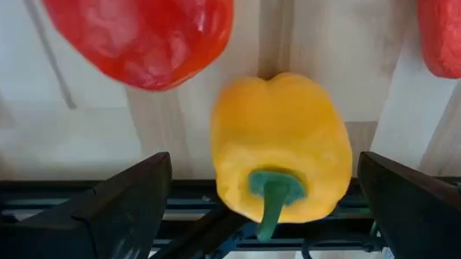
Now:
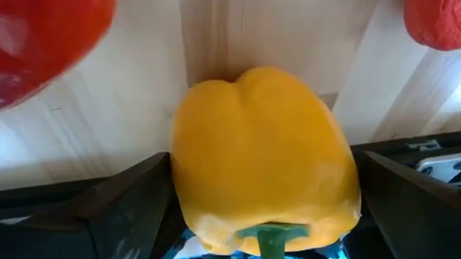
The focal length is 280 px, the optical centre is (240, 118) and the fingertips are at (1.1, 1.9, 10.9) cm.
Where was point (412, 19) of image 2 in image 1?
[425, 57]
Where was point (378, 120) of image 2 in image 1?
[421, 153]
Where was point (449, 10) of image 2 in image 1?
[447, 47]
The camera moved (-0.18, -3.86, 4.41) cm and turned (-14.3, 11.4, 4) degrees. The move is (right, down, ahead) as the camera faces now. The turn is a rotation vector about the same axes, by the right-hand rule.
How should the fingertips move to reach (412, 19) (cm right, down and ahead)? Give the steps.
Match in image 1: (425, 57)
Lens distortion: small
Without the rotation = (425, 57) rotated by (14.3, -11.4, -4) degrees = (359, -22)
Parallax in x = 359 − 412 = -53 px
Pixels from centre = 359 − 240 = 119 px
Depth = (focal length × move right − pixels from centre × move ahead) / parallax = (280 × (-0.18) − 119 × 4.41) / (-53) = (-50.4 − 524.79) / (-53) = -575.19 / (-53) = 10.9 cm
Right of the camera = (x − centre x) × depth / focal length = (412 − 240) × 10.9 / 280 = 6.7 cm
Down from the camera = (y − centre y) × depth / focal length = (19 − 118) × 10.9 / 280 = -3.9 cm
Offset = (right, down, depth) − fingertips = (6.7, -3.9, 10.9) − (1.1, 1.9, 10.9) = (5.6, -5.8, 0.0) cm
Would closing now pinch that exact spot? no
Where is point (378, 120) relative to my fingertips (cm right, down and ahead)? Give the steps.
Match in image 1: (421, 153)
Lens distortion: small
Without the rotation = (421, 153) rotated by (14.3, -11.4, -4) degrees = (350, 73)
Parallax in y = 73 − 120 = -47 px
Pixels from centre = 73 − 118 = -45 px
Depth = (focal length × move down − pixels from centre × move ahead) / parallax = (280 × (-3.86) − (-45) × 4.41) / (-47) = (-1080.8 − (-198.45)) / (-47) = -882.35 / (-47) = 18.8 cm
Right of the camera = (x − centre x) × depth / focal length = (378 − 240) × 18.8 / 280 = 9.3 cm
Down from the camera = (y − centre y) × depth / focal length = (120 − 118) × 18.8 / 280 = 0.1 cm
Offset = (right, down, depth) − fingertips = (9.3, 0.1, 18.8) − (1.1, 1.9, 10.9) = (8.2, -1.8, 7.9) cm
Would closing now pinch that exact spot? no
